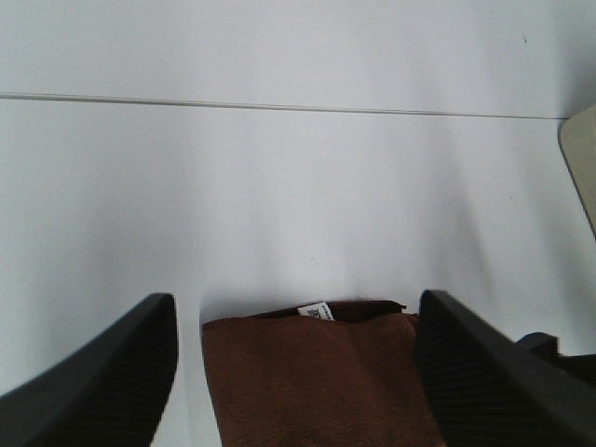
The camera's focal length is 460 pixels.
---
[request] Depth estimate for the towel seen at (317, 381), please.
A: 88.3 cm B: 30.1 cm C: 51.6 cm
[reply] B
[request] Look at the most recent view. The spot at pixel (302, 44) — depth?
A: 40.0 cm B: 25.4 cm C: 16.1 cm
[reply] A
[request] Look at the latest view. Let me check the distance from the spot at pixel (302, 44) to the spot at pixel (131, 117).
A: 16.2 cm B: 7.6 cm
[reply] A
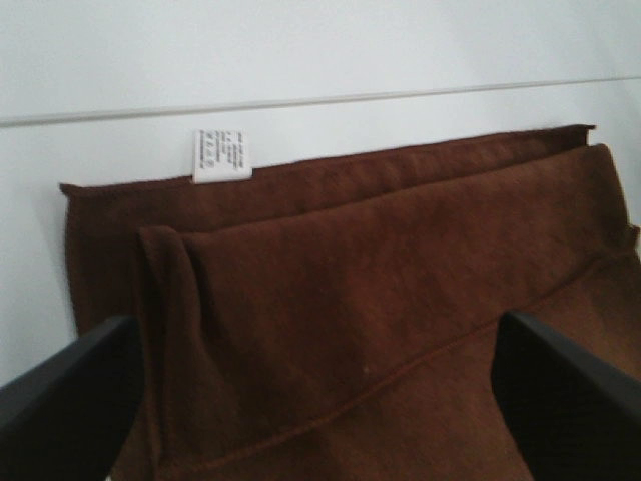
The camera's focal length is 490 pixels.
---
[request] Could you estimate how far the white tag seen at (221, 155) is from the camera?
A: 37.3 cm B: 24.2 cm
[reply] B
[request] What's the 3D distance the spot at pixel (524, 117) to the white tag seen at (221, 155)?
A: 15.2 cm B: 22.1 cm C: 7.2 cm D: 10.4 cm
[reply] B
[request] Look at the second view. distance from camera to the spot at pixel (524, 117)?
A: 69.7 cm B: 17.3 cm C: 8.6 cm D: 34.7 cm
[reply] D
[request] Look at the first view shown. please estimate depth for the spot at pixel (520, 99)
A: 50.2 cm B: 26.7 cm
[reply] A
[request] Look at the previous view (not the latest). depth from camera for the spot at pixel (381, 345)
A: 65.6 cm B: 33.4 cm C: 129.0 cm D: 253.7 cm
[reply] B
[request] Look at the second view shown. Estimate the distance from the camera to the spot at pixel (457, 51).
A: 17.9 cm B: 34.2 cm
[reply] B
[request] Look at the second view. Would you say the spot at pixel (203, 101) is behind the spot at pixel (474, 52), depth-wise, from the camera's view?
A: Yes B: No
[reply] B
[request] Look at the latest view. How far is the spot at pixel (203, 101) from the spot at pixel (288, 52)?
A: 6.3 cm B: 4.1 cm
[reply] A
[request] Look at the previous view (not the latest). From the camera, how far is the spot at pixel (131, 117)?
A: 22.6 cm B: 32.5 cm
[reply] B
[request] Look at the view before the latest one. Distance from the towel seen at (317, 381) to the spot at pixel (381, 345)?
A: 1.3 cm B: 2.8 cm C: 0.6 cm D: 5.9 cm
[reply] D
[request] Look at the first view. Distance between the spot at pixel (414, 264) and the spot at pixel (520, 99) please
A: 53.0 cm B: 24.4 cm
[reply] B
